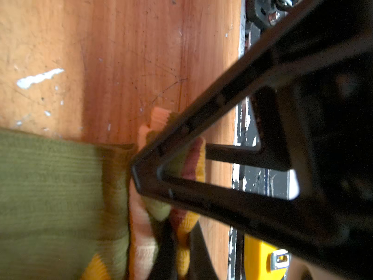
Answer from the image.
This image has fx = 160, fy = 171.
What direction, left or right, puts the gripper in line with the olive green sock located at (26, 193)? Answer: left
